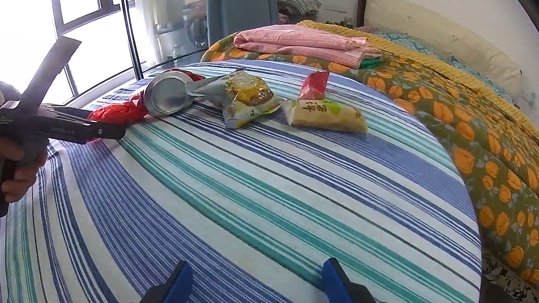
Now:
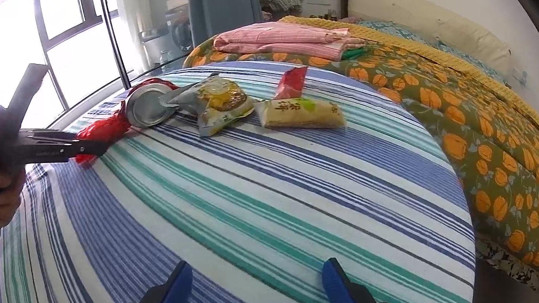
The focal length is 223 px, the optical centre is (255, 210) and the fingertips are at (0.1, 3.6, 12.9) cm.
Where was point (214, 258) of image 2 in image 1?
[244, 247]
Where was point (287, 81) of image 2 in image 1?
[311, 83]
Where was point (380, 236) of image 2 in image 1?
[400, 236]
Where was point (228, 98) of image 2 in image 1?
[255, 93]
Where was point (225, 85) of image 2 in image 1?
[253, 80]
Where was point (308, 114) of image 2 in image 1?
[333, 117]
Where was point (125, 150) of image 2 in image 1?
[145, 135]
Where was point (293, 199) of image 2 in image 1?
[321, 195]
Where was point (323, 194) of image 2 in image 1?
[348, 193]
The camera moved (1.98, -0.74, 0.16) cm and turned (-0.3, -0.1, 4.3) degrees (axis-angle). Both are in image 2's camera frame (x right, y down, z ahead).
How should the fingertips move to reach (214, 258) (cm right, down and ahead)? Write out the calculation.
In image 1: (244, 247)
Lens distortion: small
Corrected for the turn = (244, 247) rotated by (0.3, 0.1, -4.3) degrees = (247, 247)
Parallax in x = 247 - 214 = 33 px
Pixels from centre = 247 - 255 = -8 px
Depth = (focal length * move right - pixels from centre * move ahead) / parallax = (223 * 1.98 - (-8) * 0.16) / 33 = (441.54 - (-1.28)) / 33 = 442.82 / 33 = 13.4 cm
Right of the camera = (x - centre x) * depth / focal length = (214 - 255) * 13.4 / 223 = -2.5 cm
Down from the camera = (y - centre y) * depth / focal length = (258 - 210) * 13.4 / 223 = 2.9 cm
Offset = (right, down, depth) - fingertips = (-2.5, 2.9, 13.4) - (0.1, 3.6, 12.9) = (-2.6, -0.7, 0.5) cm
Would closing now pinch that exact spot? maybe
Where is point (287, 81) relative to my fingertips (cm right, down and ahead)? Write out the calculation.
In image 1: (311, 83)
Lens distortion: too large to triangulate
Estimated depth ~ 24.7 cm
Right of the camera ~ 4.0 cm
Down from the camera ~ -16.4 cm
Offset = (right, down, depth) - fingertips = (4.0, -16.4, 24.7) - (0.1, 3.6, 12.9) = (3.9, -20.0, 11.8) cm
Would closing now pinch that exact spot? no
